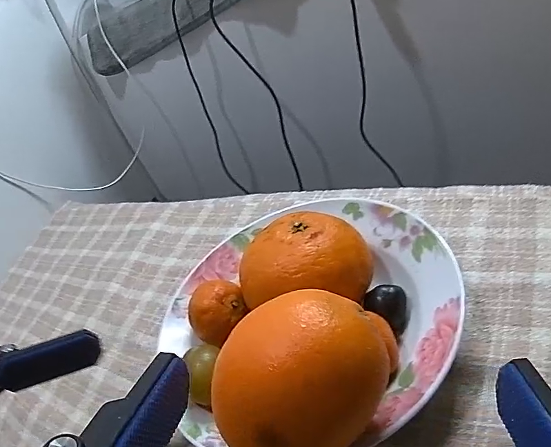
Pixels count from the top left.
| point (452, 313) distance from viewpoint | 18.8 centimeters |
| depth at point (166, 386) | 10.3 centimeters |
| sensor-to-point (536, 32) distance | 33.1 centimeters |
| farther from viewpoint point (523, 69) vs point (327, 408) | Point (523, 69) |
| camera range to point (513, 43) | 35.2 centimeters |
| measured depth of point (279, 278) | 21.6 centimeters |
